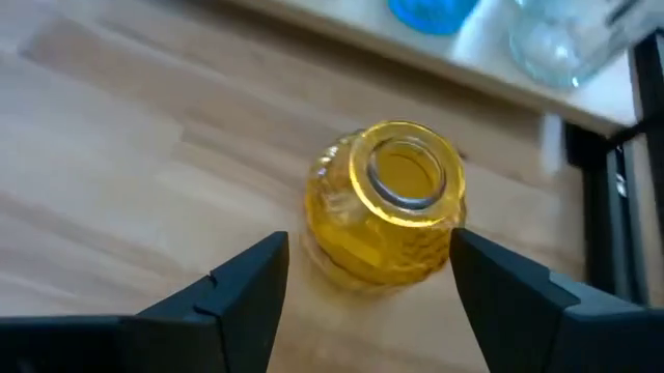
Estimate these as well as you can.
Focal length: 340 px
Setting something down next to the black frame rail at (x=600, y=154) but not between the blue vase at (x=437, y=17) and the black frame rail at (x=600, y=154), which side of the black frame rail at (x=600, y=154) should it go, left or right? Right.
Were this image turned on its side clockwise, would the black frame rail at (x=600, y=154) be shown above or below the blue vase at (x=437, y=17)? Below.
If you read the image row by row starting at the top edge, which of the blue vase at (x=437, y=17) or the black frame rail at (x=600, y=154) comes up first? The blue vase.
